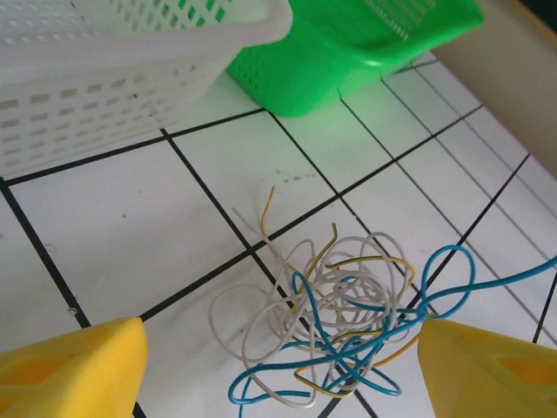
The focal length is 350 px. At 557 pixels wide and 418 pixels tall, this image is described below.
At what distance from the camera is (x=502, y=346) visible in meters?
0.074

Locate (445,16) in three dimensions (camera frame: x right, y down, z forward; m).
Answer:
(0.217, -0.251, 0.439)

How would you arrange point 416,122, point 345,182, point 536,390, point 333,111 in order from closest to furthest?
point 536,390
point 345,182
point 333,111
point 416,122

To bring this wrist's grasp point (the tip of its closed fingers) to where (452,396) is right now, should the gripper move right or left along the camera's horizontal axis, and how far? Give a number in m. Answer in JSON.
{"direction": "right", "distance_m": 0.039}

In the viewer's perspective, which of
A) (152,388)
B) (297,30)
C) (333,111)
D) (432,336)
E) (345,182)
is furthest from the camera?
(333,111)

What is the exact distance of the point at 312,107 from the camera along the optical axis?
0.295 metres

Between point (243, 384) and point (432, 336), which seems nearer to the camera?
point (432, 336)

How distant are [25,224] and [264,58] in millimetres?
186

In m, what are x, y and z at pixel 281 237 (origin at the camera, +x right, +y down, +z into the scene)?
(0.003, 0.018, 0.240)

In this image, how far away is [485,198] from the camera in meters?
0.387

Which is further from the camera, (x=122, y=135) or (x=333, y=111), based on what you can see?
(x=333, y=111)

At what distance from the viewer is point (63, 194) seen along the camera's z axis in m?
0.191

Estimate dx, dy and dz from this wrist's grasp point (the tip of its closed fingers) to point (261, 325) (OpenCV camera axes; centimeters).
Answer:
(-1.0, 3.3, 10.7)

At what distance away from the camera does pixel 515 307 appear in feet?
1.017

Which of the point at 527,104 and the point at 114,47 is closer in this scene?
the point at 114,47

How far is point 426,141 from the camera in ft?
1.300

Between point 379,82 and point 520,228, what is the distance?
0.770 ft

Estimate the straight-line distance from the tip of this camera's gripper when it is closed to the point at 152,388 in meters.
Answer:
0.104

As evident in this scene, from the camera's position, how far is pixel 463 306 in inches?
11.08

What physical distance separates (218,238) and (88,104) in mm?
104

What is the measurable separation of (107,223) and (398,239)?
0.221 metres

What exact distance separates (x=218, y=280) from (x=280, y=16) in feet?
0.490

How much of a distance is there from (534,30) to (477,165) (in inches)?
10.62

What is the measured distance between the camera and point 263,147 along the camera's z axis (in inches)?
10.88

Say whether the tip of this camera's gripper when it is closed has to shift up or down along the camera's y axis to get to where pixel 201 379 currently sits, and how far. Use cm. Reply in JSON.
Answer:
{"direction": "down", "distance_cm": 5.1}

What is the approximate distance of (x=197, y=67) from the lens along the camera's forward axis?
0.578 ft

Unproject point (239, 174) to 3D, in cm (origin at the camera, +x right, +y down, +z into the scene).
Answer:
(-2.7, -2.7, 25.2)
